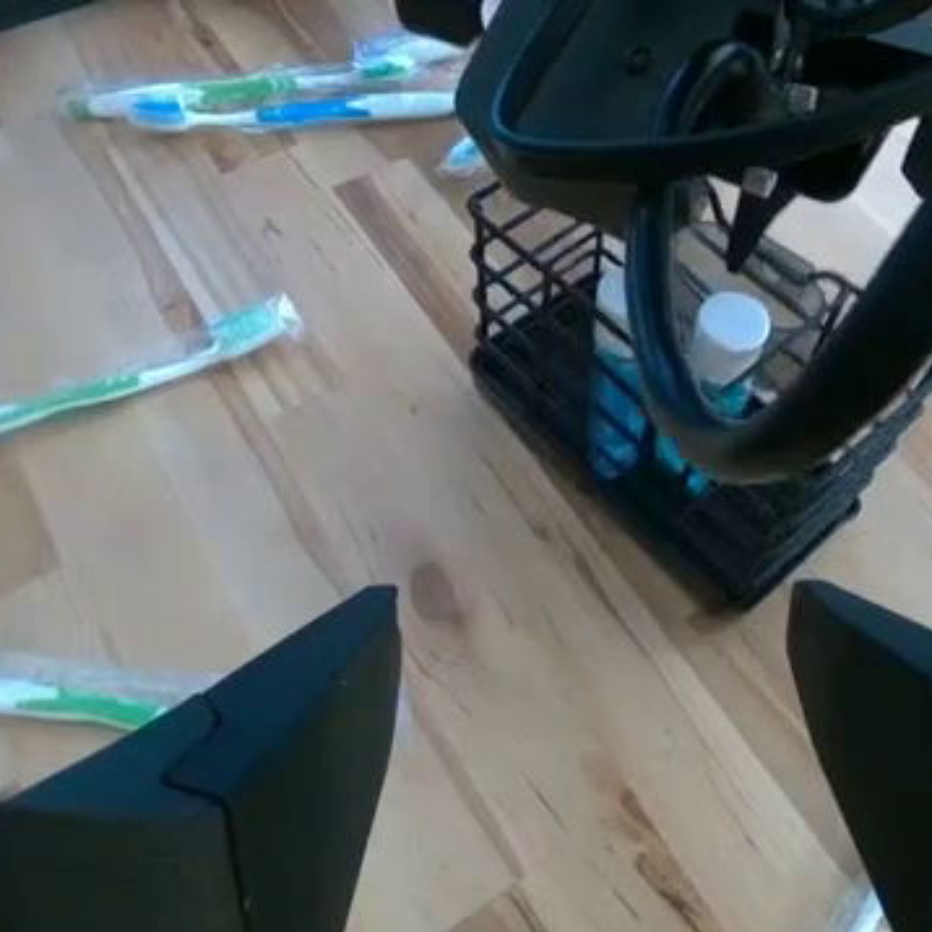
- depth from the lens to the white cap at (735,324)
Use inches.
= 10.3
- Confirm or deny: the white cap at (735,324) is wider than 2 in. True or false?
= False.
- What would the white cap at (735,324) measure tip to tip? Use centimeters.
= 2.8
